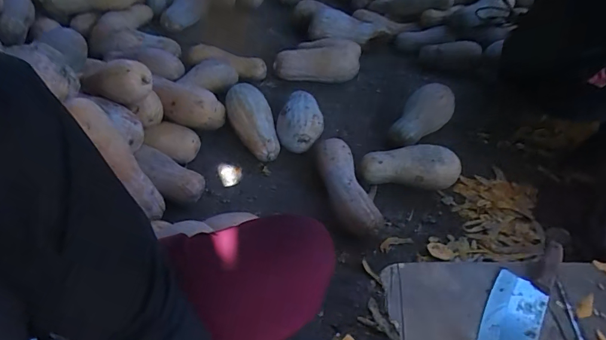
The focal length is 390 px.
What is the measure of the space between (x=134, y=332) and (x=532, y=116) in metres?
1.406

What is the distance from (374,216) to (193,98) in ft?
2.189

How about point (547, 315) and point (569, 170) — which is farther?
point (569, 170)

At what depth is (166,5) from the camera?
2.086 m

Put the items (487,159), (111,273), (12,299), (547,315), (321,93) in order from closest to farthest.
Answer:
(12,299), (111,273), (547,315), (487,159), (321,93)

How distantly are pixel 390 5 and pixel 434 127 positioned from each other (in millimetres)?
752

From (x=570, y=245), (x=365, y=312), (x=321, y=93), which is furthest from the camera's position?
(x=321, y=93)

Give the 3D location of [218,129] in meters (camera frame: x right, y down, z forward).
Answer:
(-0.285, -0.137, 1.310)

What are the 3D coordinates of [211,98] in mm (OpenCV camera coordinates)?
(-300, -233, 1279)

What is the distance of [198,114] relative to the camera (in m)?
1.263

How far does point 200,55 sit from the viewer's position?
1515mm

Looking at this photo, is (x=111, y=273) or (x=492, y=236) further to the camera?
(x=492, y=236)

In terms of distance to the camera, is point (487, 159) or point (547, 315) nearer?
point (547, 315)

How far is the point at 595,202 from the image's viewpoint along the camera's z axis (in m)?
1.190

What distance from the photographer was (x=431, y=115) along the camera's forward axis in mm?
1353

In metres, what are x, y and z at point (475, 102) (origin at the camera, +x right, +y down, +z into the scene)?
(0.642, -0.252, 1.483)

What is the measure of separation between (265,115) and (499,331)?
963 mm

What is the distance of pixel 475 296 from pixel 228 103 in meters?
1.003

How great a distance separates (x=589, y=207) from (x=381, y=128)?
66.9 cm

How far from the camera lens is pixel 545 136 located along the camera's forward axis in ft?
4.549

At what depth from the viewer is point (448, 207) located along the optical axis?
121.1cm

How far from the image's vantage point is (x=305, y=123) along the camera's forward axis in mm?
1271

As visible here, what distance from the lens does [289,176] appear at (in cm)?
125.6
